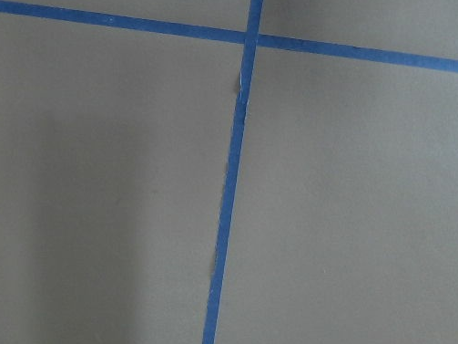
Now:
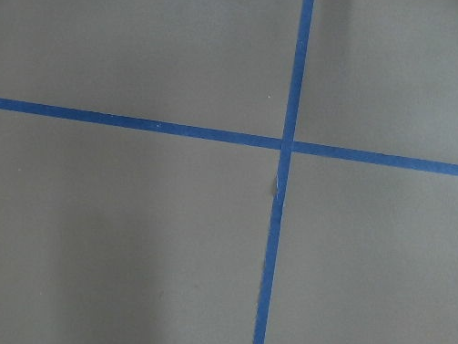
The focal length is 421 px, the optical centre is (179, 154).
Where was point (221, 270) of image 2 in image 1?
[182, 174]
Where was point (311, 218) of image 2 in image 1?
[277, 117]
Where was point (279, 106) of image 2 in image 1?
out of view
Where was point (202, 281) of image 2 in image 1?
[162, 186]
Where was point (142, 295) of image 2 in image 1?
[98, 201]
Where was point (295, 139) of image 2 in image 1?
[260, 31]
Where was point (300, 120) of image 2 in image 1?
[265, 11]
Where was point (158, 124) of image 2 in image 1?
[112, 18]
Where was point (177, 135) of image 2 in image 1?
[132, 30]
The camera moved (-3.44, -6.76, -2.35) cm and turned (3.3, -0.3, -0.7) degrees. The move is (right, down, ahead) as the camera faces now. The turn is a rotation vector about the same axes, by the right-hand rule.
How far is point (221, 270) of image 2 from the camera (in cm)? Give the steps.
Same point in image 1: (182, 174)
Lens distortion: small
Corrected for the turn = (182, 174) rotated by (-3.3, 0.3, 0.7) degrees = (184, 198)
Shift in y = 198 - 270 = -72 px
Pixels from centre = 198 - 154 = 44 px
Depth = (focal length * move down - pixels from centre * move ahead) / shift = (421 * (-6.76) - 44 * (-2.35)) / (-72) = (-2845.96 - (-103.4)) / (-72) = -2742.56 / (-72) = 38.1 cm
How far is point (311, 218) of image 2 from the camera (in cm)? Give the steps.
Same point in image 1: (277, 117)
Lens distortion: small
Corrected for the turn = (277, 117) rotated by (-3.3, 0.3, 0.7) degrees = (279, 143)
Shift in y = 143 - 218 = -75 px
Pixels from centre = 143 - 154 = -11 px
Depth = (focal length * move down - pixels from centre * move ahead) / shift = (421 * (-6.76) - (-11) * (-2.35)) / (-75) = (-2845.96 - 25.85) / (-75) = -2871.81 / (-75) = 38.3 cm
